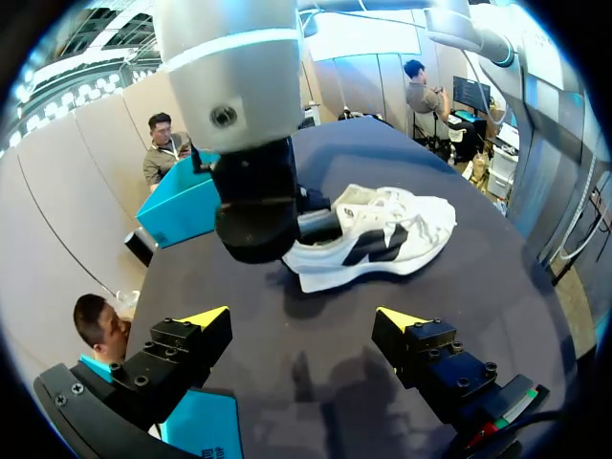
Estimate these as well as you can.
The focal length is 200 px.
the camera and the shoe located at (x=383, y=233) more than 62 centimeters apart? no
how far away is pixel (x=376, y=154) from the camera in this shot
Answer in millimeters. 606
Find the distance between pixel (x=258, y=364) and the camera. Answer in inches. 10.0
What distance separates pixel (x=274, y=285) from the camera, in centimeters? 35.2
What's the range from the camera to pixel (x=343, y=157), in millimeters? 632
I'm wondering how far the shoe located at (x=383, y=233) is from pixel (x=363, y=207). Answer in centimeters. 4.4
